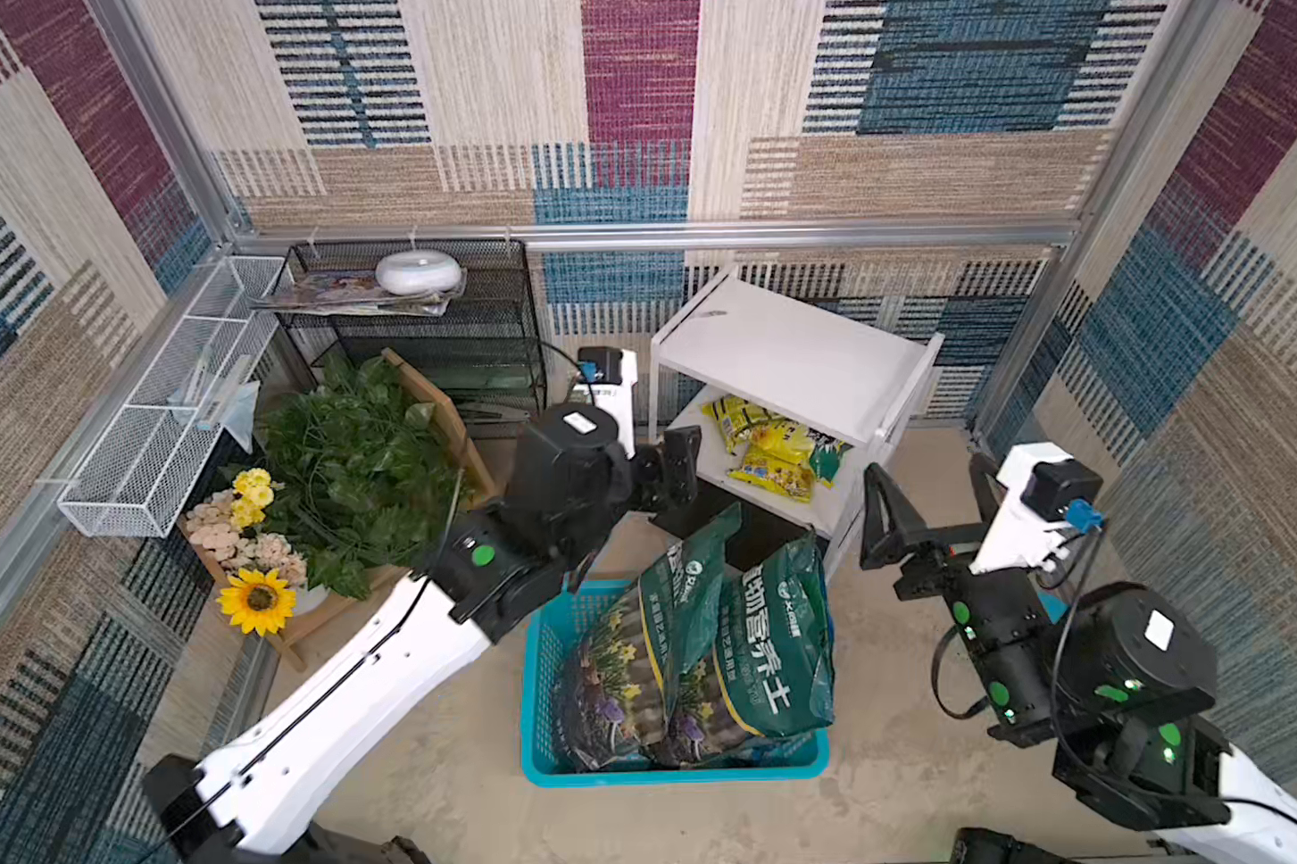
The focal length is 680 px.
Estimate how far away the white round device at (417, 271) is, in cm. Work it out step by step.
Real span ~ 11.5 cm
Opposite edges: (373, 271), (461, 271)
Span in pixels = 461 - 373 = 88 px
Distance = focal length * real span / span in pixels = 680 * 11.5 / 88 = 88.9 cm
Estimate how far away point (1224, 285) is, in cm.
74.9
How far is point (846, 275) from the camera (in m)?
1.043
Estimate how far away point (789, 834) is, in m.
0.813
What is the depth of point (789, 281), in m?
1.051
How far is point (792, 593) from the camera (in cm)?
70.7
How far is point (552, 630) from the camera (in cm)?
90.0
